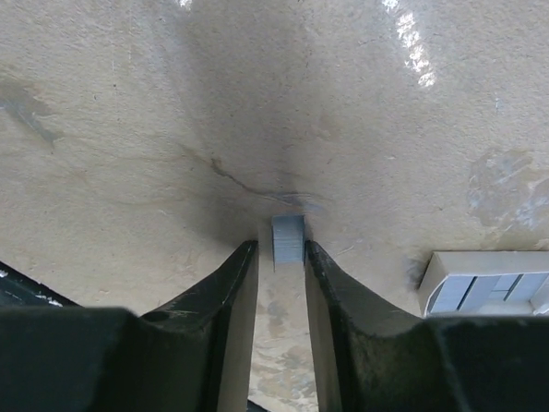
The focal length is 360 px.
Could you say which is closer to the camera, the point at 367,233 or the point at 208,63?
the point at 208,63

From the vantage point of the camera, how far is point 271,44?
100 mm

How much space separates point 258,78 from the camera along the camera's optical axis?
10.6 centimetres

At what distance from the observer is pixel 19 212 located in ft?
0.450

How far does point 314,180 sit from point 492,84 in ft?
0.207

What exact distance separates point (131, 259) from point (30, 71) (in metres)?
0.079

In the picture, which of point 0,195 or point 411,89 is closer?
point 411,89

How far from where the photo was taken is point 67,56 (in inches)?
4.00

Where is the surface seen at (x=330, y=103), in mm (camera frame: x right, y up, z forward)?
(17, 32, 111)

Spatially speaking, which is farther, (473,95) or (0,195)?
(0,195)

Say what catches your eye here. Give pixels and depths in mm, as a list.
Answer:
- counter [120,116]: 113 mm
- staples [289,239]: 147 mm

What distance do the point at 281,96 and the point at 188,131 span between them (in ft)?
0.105

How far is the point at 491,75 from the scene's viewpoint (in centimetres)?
10.6

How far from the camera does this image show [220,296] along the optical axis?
0.287 feet

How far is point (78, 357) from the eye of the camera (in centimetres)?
3.2

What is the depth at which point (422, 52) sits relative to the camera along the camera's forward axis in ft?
0.334

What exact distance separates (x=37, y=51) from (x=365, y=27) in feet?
0.297

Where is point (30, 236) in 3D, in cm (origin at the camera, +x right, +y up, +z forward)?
(-9.7, -1.2, 14.5)
